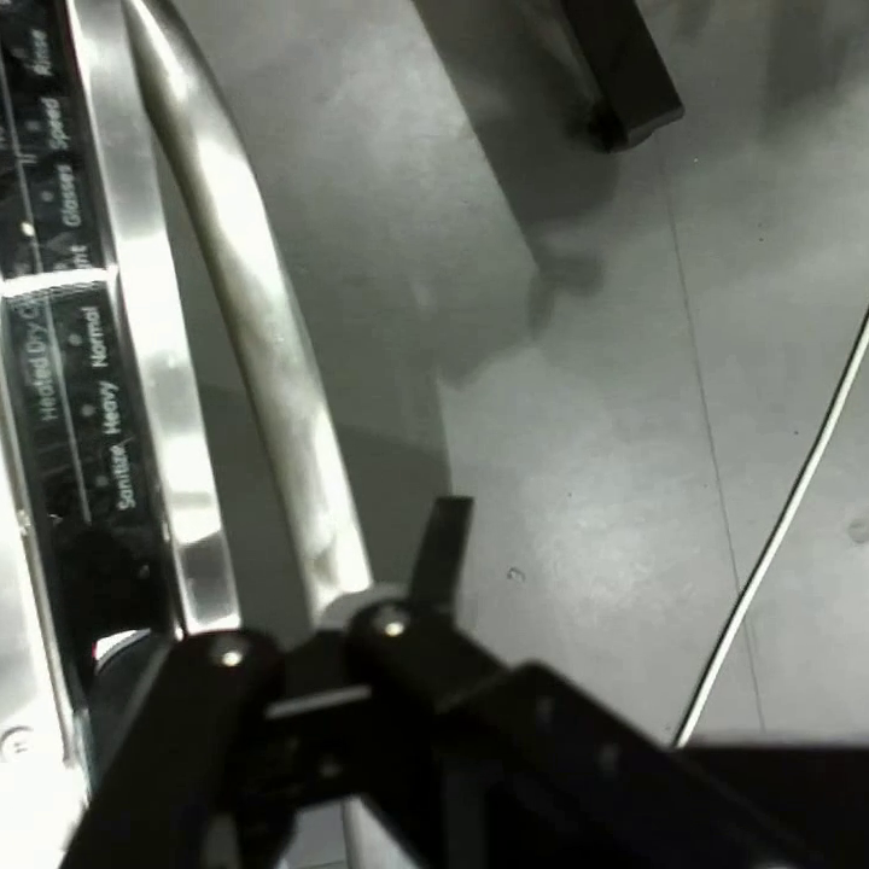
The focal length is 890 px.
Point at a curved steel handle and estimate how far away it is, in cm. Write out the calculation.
Pixel: (260, 313)
Opposite edges: (220, 313), (293, 290)
Apparent size = √((293 - 220)² + (313 - 290)²) = 77 px
Real size ≈ 2.5 cm
Depth = focal length · real size / apparent size = 890 · 2.5 / 77 = 28.9 cm
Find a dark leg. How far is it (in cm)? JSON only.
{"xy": [627, 73], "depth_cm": 84.1}
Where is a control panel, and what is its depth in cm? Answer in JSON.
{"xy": [66, 400], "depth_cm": 23.3}
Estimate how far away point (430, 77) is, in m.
0.910
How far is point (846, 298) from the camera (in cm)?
92.5
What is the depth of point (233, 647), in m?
0.104
